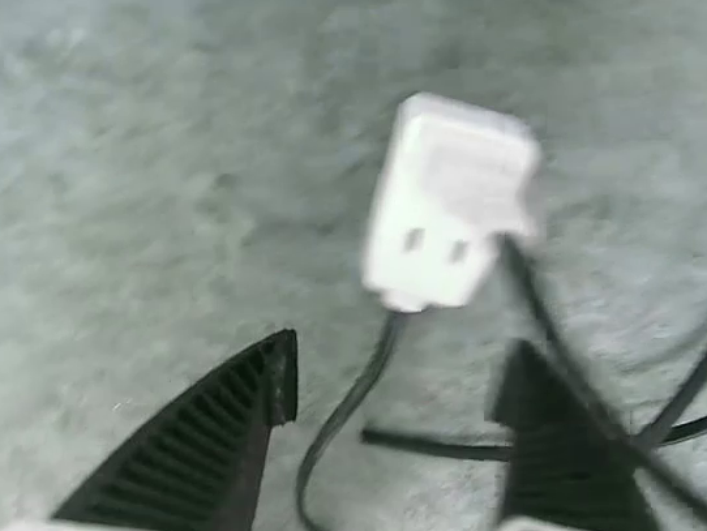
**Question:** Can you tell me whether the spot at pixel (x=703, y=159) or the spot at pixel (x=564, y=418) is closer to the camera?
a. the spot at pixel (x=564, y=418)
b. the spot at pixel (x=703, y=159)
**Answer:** a

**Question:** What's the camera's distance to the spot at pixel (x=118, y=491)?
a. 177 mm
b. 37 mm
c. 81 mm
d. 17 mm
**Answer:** c

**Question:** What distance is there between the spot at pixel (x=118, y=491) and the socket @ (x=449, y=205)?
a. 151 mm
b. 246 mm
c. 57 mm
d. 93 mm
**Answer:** d

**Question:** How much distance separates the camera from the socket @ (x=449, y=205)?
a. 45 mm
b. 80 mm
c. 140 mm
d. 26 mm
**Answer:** c

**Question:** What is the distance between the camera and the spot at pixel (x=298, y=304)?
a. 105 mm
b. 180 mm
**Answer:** b

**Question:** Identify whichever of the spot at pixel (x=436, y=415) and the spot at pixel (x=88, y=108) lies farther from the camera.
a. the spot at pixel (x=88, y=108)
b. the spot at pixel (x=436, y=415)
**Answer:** b

